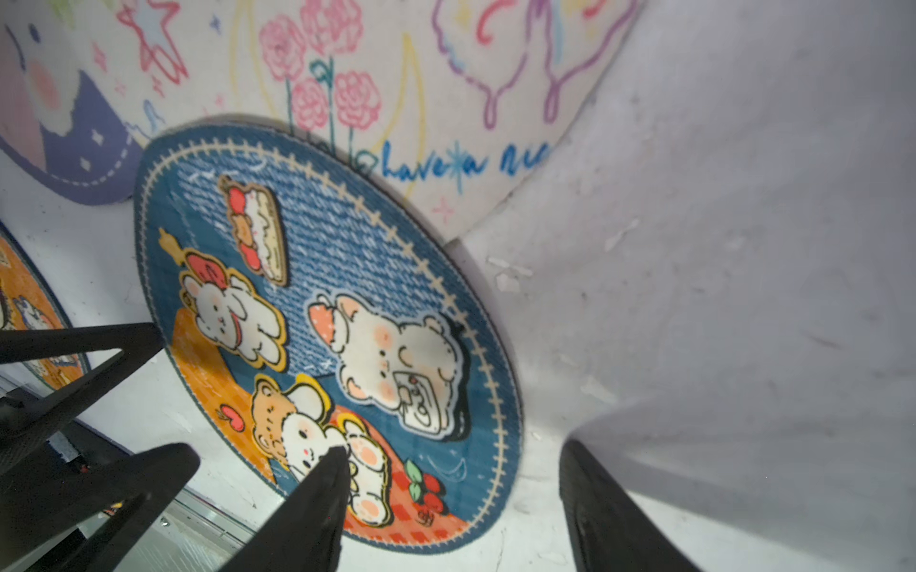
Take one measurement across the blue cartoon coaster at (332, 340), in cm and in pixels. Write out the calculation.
Physical size ≈ 17.3 cm
Edge pixels: (158, 138), (488, 527)
Size in pixels = √((488 − 158)² + (527 − 138)²) = 510 px
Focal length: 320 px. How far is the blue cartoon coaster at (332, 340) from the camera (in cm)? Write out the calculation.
Depth = focal length × physical size ÷ size in pixels = 320 × 17.3 ÷ 510 = 10.9 cm
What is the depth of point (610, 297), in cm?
7.4
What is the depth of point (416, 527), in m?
0.141
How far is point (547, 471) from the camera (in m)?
0.103
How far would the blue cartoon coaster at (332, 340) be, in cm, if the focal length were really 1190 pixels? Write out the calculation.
Depth = focal length × physical size ÷ size in pixels = 1190 × 17.3 ÷ 510 = 40.4 cm
